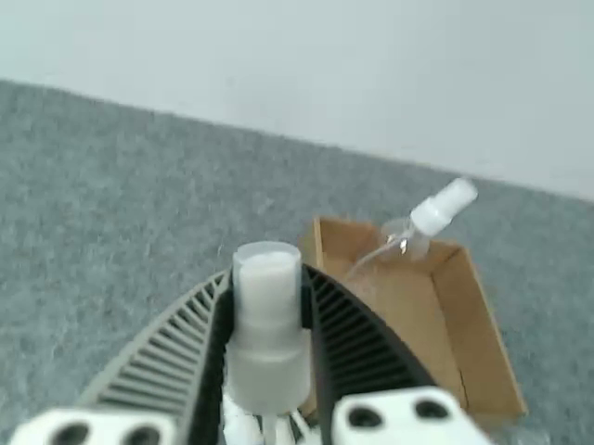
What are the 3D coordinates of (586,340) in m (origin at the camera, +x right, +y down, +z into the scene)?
(0.327, 0.129, 0.473)

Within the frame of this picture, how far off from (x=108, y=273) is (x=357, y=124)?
0.379m

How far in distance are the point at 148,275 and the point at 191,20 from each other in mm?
291

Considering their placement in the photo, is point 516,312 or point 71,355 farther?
point 516,312

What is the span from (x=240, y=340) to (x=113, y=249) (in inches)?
10.69

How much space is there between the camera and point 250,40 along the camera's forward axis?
48.4 centimetres

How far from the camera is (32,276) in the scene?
0.321 meters

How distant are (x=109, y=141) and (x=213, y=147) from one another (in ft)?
0.363

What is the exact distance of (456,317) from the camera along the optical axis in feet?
1.403

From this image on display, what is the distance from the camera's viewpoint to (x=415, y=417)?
2.88 inches

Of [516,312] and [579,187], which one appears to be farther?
[579,187]

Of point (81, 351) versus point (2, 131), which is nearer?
point (81, 351)

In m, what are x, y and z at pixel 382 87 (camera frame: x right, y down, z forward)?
(0.110, -0.178, 0.538)

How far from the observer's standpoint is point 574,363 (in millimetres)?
445

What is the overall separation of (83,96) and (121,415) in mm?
497

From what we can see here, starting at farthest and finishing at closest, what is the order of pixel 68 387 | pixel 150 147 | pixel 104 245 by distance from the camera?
pixel 150 147
pixel 104 245
pixel 68 387

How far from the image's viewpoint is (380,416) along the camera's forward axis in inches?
2.90

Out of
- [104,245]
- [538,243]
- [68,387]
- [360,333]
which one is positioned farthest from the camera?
[538,243]

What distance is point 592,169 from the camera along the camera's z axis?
2.127 feet

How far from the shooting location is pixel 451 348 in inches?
16.46

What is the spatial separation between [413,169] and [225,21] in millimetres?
319

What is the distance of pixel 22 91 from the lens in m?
0.463

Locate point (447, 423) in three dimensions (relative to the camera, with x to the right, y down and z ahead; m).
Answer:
(0.026, 0.034, 0.072)
